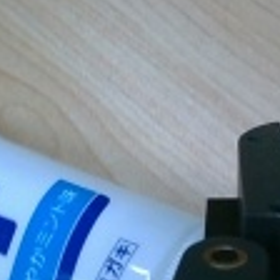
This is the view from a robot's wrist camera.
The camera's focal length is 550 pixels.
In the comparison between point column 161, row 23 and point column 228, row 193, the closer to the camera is point column 228, row 193.
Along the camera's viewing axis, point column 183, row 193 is 15 centimeters out.
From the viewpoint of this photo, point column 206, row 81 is 16 centimeters away.
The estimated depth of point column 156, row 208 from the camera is 12 centimeters.
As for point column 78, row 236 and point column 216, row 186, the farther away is point column 216, row 186.
